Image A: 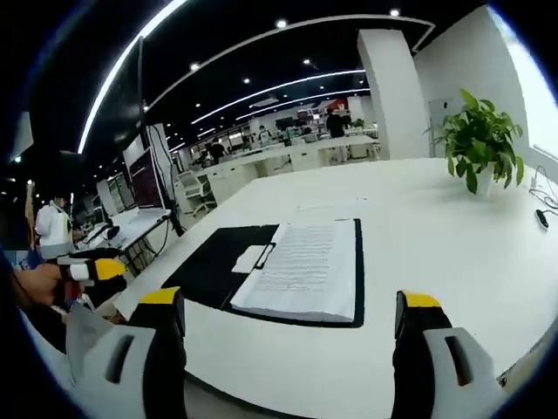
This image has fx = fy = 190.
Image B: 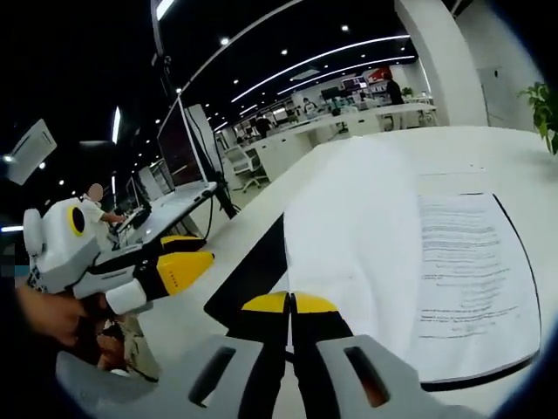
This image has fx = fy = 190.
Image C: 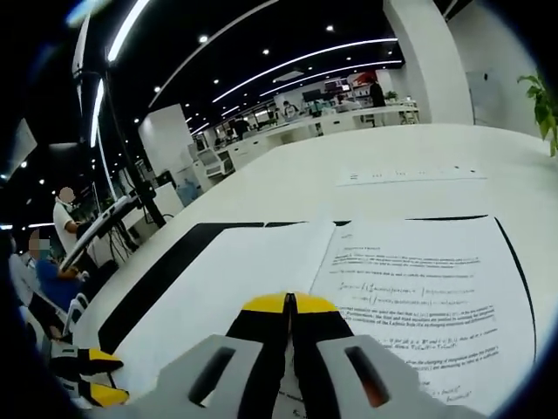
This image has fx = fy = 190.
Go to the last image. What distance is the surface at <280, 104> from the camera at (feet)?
About 16.5 ft.
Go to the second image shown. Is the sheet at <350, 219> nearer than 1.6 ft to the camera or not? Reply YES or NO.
YES.
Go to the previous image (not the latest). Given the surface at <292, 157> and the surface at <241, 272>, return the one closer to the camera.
The surface at <241, 272>.
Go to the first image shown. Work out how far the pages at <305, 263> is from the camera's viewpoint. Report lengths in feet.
About 1.2 ft.
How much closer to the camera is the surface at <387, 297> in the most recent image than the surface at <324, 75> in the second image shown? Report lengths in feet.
15.7 ft.
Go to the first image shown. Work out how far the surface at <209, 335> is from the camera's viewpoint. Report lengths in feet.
About 0.8 ft.
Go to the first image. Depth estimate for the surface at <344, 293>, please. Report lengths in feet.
About 0.9 ft.
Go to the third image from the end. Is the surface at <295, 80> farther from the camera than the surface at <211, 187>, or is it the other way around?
The surface at <295, 80>.
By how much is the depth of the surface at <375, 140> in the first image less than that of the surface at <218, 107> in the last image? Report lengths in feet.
9.1 ft.
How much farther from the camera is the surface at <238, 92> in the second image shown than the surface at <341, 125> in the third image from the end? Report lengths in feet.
2.0 ft.
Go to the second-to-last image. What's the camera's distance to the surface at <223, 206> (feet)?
About 2.1 ft.
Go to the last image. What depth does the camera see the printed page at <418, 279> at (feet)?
About 0.3 ft.
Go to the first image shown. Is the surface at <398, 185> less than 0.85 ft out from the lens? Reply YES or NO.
NO.
